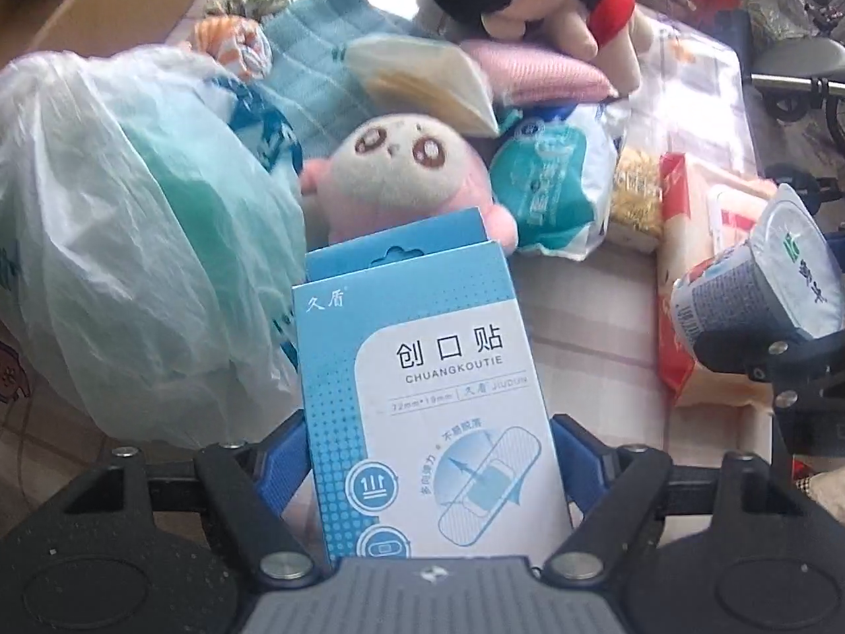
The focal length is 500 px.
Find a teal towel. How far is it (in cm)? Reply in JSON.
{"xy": [312, 86], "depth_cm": 32.3}
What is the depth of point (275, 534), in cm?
6.7
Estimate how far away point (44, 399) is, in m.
0.236
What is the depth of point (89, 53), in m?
0.260
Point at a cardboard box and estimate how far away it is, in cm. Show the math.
Position in the image: (433, 454)
Opposite edges: (308, 428), (537, 379)
Apparent size = √((537 − 308)² + (428 − 379)²) = 234 px
Actual size ≈ 5.8 cm
Distance from the camera = focal length × actual size / apparent size = 500 × 5.8 / 234 = 12.4 cm
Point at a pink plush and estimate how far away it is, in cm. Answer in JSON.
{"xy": [400, 170], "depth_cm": 23.7}
